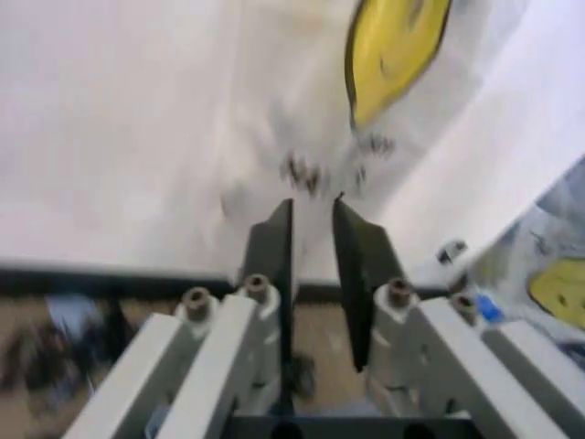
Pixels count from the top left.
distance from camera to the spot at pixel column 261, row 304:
8.8 cm
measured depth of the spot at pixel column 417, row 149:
34.8 cm
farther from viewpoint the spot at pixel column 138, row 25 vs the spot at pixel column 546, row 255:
The spot at pixel column 546, row 255
